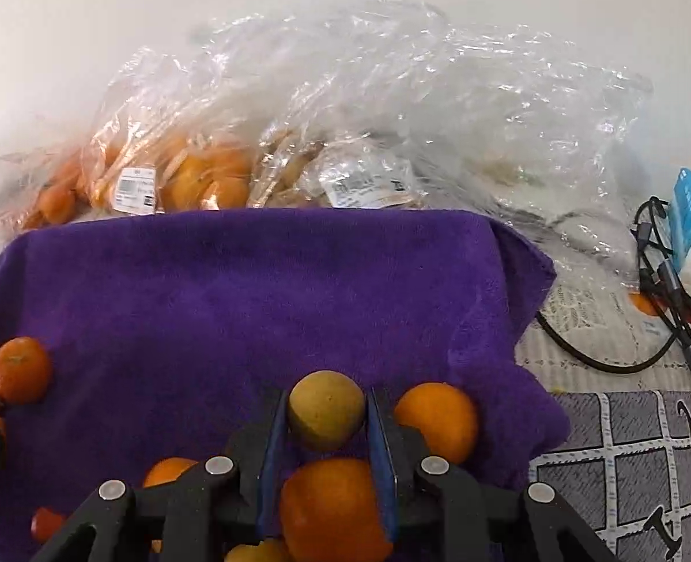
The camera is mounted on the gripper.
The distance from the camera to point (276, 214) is 179 mm.
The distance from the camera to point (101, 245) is 192 mm.
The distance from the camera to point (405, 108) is 210 mm.
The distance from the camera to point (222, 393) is 146 mm.
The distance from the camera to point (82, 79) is 261 mm.
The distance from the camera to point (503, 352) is 121 mm.
